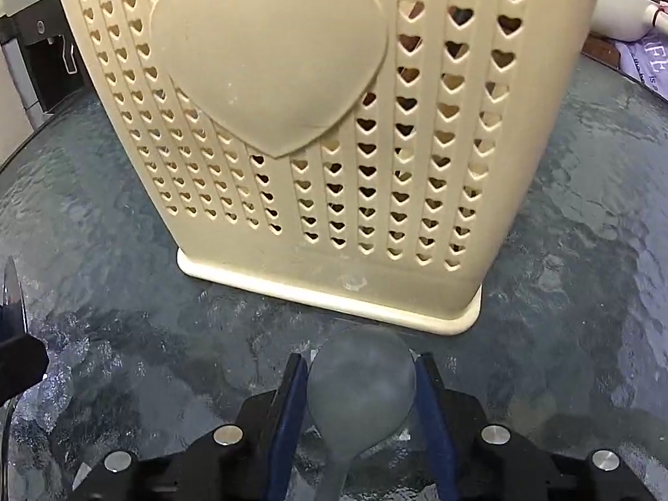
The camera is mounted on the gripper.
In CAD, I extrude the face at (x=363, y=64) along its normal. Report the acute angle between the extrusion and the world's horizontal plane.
4 deg.
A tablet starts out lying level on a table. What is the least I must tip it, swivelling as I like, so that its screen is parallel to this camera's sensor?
41 deg.
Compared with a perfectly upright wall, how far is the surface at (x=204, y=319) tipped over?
90 deg.
